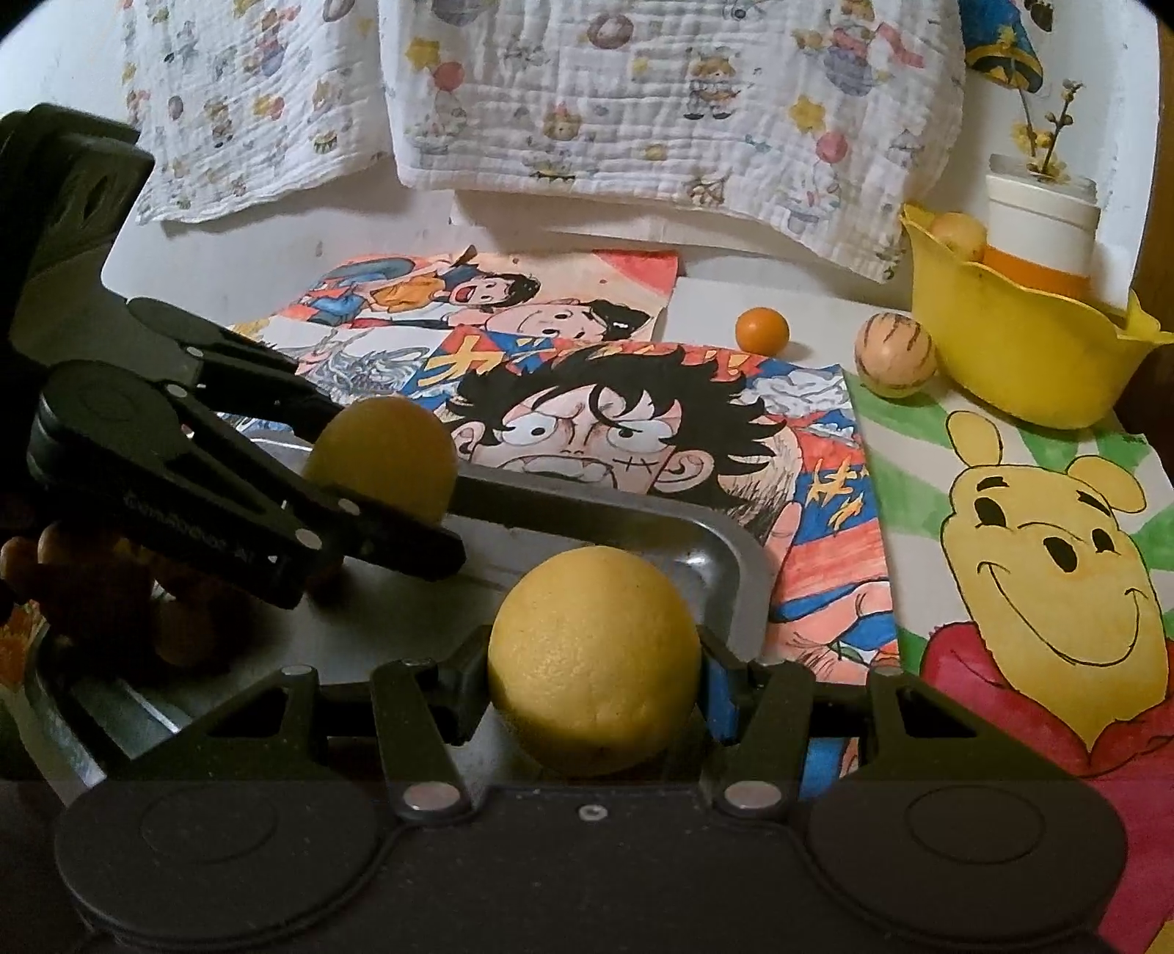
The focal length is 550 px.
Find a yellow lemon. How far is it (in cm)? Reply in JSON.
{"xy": [593, 643], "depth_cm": 10.6}
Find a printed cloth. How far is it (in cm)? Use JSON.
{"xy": [805, 117], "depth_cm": 30.7}
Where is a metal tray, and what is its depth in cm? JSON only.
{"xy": [511, 521], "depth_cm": 23.0}
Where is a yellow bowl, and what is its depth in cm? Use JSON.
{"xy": [1049, 359], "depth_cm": 22.4}
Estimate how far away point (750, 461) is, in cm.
26.2
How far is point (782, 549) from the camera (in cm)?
20.9
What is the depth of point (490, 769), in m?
0.141
